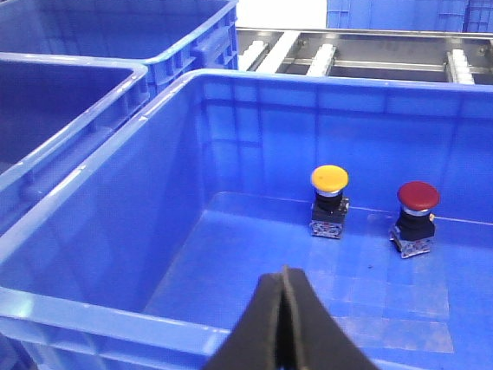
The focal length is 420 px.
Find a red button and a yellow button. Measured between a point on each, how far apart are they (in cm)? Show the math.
Red button: pixel (417, 196), depth: about 39.7 cm
Yellow button: pixel (330, 178), depth: about 42.0 cm
Offset in the image plane: about 8.0 cm
Depth offset = 42.0 - 39.7 = 2.3 cm
Total distance = sqrt(offset in the image plane^2 + depth offset^2) = sqrt(8.0^2 + 2.3^2) = 8.3 cm
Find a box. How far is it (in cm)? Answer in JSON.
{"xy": [132, 269], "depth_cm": 36.2}
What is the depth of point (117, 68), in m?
0.462
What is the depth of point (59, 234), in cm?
27.4
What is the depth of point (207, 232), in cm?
47.4
